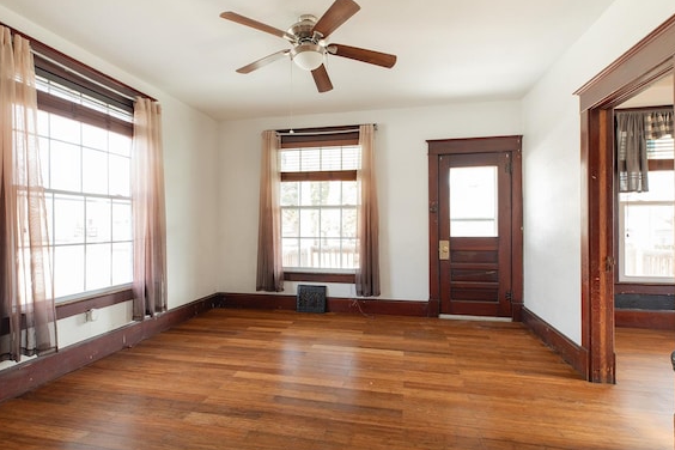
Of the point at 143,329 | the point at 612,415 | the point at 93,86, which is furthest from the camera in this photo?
the point at 143,329

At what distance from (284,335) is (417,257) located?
76.0 inches

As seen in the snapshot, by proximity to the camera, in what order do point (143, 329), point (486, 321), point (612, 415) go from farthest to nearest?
point (486, 321) → point (143, 329) → point (612, 415)

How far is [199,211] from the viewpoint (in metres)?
4.29

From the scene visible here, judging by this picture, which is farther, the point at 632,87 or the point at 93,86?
the point at 93,86

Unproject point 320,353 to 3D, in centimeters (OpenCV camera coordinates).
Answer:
(-16, 119, 297)

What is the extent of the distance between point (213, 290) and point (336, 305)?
1.80 metres

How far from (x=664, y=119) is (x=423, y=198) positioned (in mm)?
2741

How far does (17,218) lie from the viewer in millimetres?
2096

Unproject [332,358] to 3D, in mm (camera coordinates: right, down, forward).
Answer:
(-52, 1188, 2863)

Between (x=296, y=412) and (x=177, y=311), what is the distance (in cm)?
243

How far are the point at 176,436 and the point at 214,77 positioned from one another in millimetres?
3075

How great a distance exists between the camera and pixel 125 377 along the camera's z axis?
2.50 m

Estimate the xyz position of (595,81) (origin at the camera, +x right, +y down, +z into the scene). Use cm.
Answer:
(187, -104, 235)

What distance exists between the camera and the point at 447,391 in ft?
7.52

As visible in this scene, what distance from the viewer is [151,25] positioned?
237 cm

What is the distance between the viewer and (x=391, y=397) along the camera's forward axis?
2.21 m

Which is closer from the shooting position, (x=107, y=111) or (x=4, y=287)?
(x=4, y=287)

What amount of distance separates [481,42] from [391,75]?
87 cm

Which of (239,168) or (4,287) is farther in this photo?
(239,168)

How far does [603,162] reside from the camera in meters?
2.44

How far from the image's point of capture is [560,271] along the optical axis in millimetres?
2960

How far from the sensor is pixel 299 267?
4.52 meters
